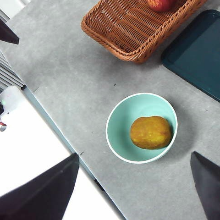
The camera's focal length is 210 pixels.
(1) Give the depth of the bowl located at (x=121, y=124) relative to the camera. Answer in cm. Return JSON.
Solution: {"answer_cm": 37}
(2) how far till the fingertips are even with the yellow-brown fruit located at (x=150, y=132)
Answer in cm. Return JSON.
Solution: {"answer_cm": 19}
(3) is the gripper right of the yellow-brown fruit located at (x=150, y=132)
Return JSON.
Solution: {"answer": false}
